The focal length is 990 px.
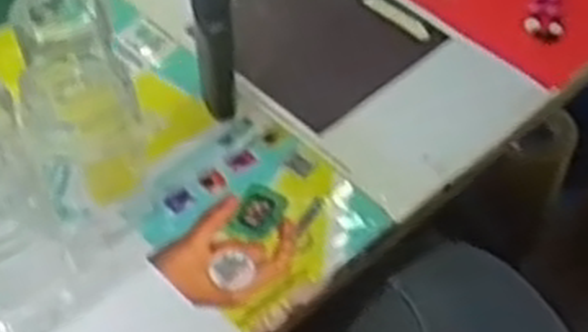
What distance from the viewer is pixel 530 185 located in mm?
1231

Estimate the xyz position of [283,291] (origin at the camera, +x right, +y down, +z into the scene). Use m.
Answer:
(-0.007, 0.080, 0.628)

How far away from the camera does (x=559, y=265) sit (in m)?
1.26

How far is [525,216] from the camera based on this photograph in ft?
4.10

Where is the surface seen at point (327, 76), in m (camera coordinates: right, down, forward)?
(0.026, -0.072, 0.808)

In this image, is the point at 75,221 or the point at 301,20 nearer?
the point at 75,221

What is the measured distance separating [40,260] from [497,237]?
2.374ft

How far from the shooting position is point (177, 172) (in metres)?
0.69

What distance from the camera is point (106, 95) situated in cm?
57.6

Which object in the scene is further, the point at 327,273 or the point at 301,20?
the point at 301,20

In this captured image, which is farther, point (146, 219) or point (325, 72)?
point (325, 72)

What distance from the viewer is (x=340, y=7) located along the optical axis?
2.595 feet

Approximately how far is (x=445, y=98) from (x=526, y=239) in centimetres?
51.6

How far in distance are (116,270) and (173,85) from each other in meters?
0.17

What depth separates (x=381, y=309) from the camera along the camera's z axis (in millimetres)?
677

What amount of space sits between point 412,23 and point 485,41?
5.6cm

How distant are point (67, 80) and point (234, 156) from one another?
150 millimetres

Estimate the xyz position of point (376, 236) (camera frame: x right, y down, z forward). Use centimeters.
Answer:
(5.3, 4.6, 65.5)

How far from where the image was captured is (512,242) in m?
1.23

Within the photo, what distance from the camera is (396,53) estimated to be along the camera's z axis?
77.7 cm
